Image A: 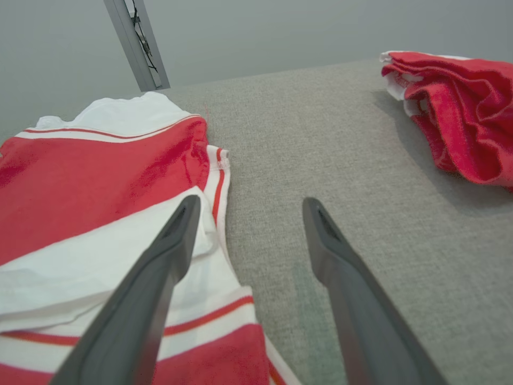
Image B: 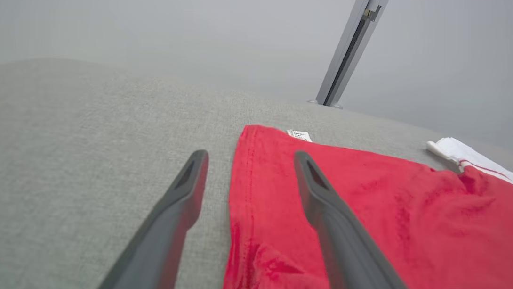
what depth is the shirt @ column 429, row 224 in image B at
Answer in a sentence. The scene depth at the shirt @ column 429, row 224 in image B is 18.7 centimetres.
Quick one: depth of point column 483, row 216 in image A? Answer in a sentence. The camera sees point column 483, row 216 in image A at a depth of 14.3 centimetres.
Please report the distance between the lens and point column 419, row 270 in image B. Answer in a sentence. The range from the camera to point column 419, row 270 in image B is 15.7 centimetres.
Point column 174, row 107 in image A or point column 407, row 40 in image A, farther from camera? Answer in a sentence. Of point column 174, row 107 in image A and point column 407, row 40 in image A, the more distant from the viewpoint is point column 407, row 40 in image A.
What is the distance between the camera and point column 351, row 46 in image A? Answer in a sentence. Point column 351, row 46 in image A lies at roughly 59.3 centimetres from the camera.
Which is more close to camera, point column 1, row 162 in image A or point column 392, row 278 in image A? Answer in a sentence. Of point column 1, row 162 in image A and point column 392, row 278 in image A, nearest the camera position is point column 392, row 278 in image A.
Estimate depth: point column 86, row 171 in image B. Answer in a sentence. The scene depth at point column 86, row 171 in image B is 17.3 centimetres.
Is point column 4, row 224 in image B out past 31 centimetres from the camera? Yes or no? No.
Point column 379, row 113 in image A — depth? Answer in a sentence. Point column 379, row 113 in image A lies at roughly 22.4 centimetres from the camera.
